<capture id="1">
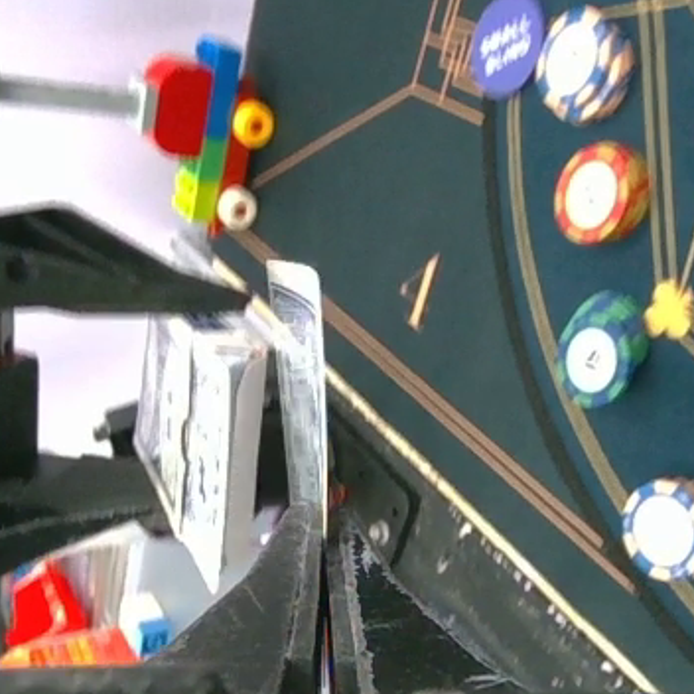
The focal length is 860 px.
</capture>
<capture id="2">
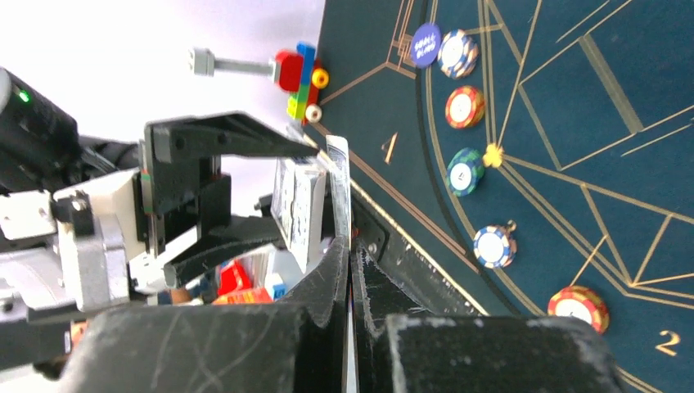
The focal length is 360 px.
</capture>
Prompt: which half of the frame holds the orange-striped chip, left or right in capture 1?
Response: right

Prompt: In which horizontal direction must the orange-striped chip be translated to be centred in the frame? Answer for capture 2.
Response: left

